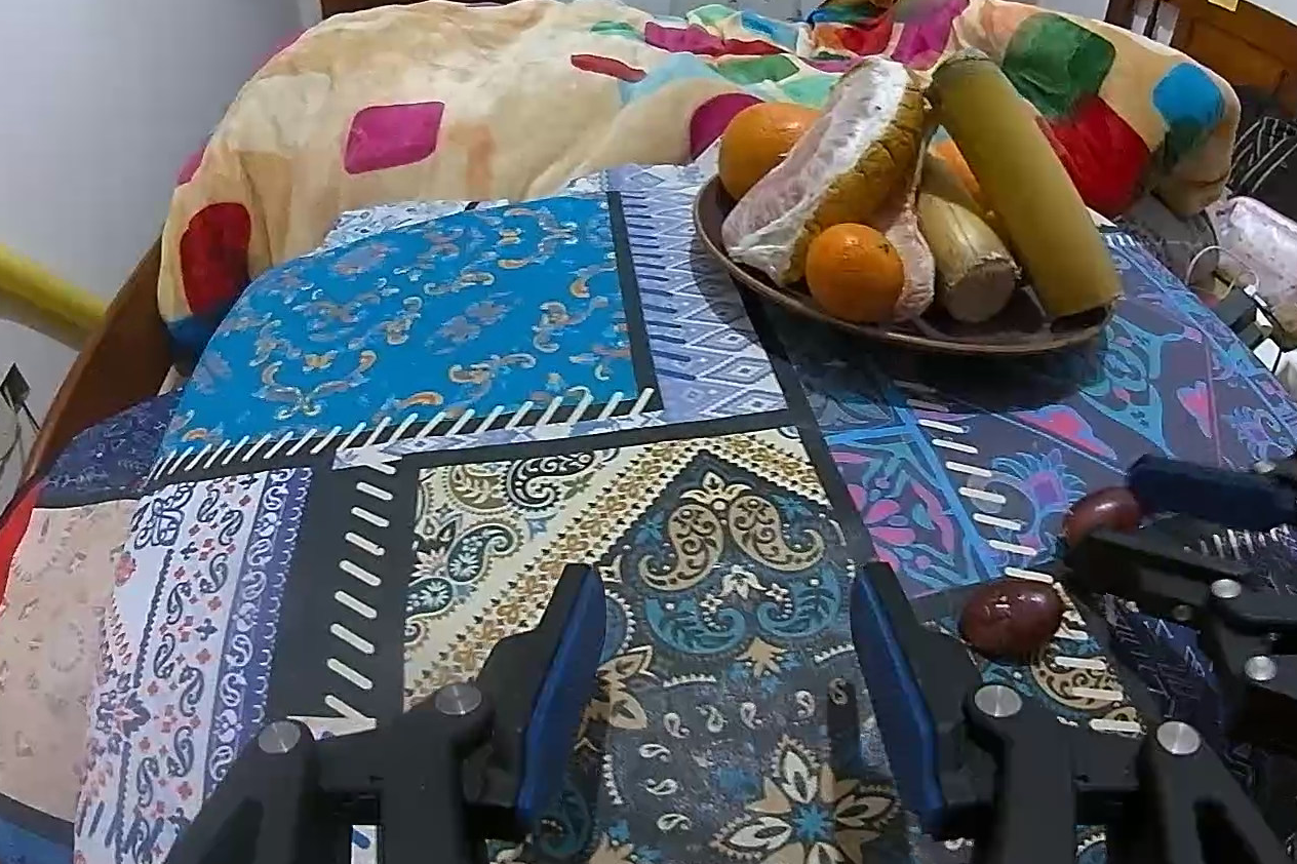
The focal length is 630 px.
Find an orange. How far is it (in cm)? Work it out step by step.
Position in the image: (857, 274)
Endpoints: (805, 258), (901, 285)
Span in pixels = sqrt((901 - 805)^2 + (285 - 258)^2) = 100 px
Physical span ≈ 3.2 cm
Depth = focal length * physical span / span in pixels = 630 * 3.2 / 100 = 20.2 cm
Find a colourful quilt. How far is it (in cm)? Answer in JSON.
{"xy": [320, 543], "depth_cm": 15.4}
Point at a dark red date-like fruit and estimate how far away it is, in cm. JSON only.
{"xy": [1011, 621], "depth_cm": 13.8}
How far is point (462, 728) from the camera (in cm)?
6.9
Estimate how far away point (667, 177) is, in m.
0.451
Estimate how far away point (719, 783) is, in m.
0.118
